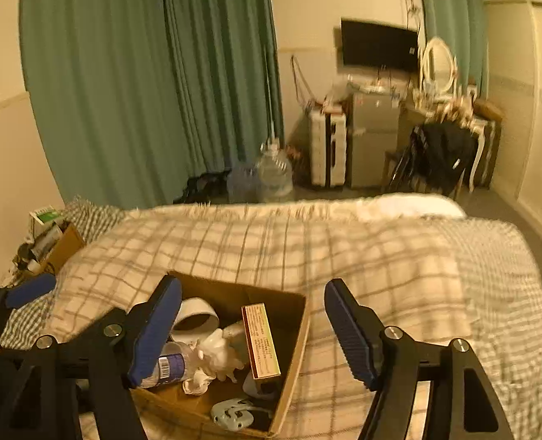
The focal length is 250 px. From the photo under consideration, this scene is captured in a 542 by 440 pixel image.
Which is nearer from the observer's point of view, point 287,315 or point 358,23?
point 287,315

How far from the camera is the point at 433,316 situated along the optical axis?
294 millimetres

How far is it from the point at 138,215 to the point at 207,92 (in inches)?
71.11

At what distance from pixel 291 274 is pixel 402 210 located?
0.47m

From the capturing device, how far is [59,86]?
71.2 centimetres

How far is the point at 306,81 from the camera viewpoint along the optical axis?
1961 mm

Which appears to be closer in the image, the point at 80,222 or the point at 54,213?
the point at 54,213

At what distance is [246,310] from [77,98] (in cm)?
124.9

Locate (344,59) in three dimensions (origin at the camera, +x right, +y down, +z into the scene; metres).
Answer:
(0.648, -1.352, 1.786)

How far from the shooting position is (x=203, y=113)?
2.17 m

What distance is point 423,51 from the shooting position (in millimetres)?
1626

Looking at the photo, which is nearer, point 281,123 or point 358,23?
point 358,23

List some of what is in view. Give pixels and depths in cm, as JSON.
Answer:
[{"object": "TV", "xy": [378, 44], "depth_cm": 165.1}, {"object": "suitcase", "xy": [328, 149], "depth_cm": 186.2}, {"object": "packet", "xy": [260, 343], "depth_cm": 27.6}, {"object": "toy", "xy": [219, 355], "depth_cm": 30.4}]

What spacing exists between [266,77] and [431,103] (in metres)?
1.50

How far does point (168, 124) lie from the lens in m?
1.89

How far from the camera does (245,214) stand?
0.75 meters

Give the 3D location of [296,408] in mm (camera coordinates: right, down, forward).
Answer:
(39, 257, 276)

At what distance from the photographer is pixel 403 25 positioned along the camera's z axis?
1.55 metres
